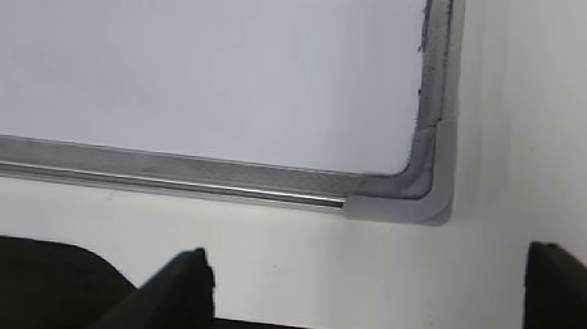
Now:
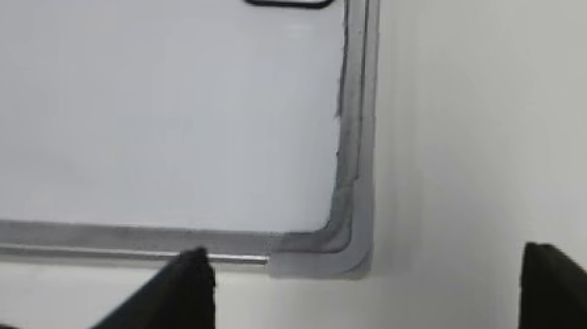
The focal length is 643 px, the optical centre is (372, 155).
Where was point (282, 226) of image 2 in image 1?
[360, 166]
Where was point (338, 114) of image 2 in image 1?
[421, 48]
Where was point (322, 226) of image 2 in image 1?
[401, 169]
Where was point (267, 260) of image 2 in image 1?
[343, 202]
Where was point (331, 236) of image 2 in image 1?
[411, 181]
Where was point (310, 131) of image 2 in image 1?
[392, 65]
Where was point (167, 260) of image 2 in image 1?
[242, 195]
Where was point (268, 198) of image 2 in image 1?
[345, 136]
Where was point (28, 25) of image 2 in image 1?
out of view
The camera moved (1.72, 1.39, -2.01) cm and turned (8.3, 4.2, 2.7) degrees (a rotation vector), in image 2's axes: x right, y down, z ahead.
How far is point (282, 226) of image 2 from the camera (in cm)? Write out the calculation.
Same point in image 1: (360, 166)
Lens distortion: small
Without the rotation = (360, 166) rotated by (-8.3, -4.2, -2.7) degrees = (315, 262)
Parallax in y = 262 - 226 = 36 px
Pixels from centre = 262 - 155 = 107 px
Depth = (focal length · move down - pixels from centre · move ahead) / parallax = (643 · 1.39 - 107 · (-2.01)) / 36 = (893.77 - (-215.07)) / 36 = 1108.84 / 36 = 30.8 cm
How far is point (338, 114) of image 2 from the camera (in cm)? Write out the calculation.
Same point in image 1: (421, 48)
Lens distortion: small
Without the rotation = (421, 48) rotated by (-8.3, -4.2, -2.7) degrees = (371, 141)
Parallax in x = 371 - 338 = 33 px
Pixels from centre = 371 - 372 = -1 px
Depth = (focal length · move right - pixels from centre · move ahead) / parallax = (643 · 1.72 - (-1) · (-2.01)) / 33 = (1105.96 - 2.01) / 33 = 1103.95 / 33 = 33.5 cm
